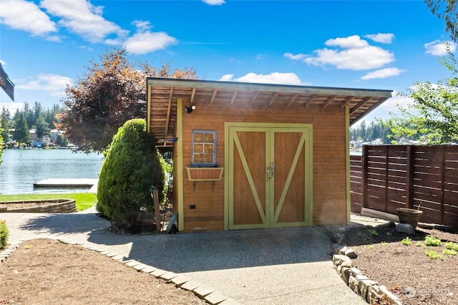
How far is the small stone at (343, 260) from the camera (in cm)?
417.2
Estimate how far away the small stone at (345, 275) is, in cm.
371.7
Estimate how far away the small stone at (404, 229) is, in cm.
550.4
